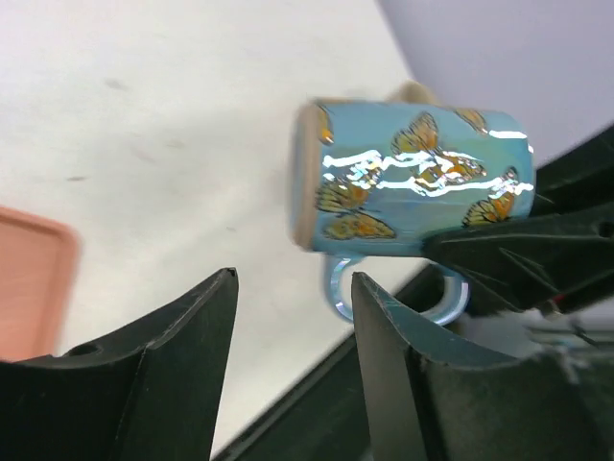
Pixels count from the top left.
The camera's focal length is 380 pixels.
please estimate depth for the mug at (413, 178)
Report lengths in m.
The depth is 0.178 m.
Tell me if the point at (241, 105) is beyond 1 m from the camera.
No.
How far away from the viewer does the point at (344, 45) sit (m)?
That's 0.713 m.
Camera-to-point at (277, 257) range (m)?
0.530 m, roughly.
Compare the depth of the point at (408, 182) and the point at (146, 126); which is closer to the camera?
The point at (408, 182) is nearer the lens.
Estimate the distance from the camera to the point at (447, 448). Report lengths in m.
The depth is 0.058 m.
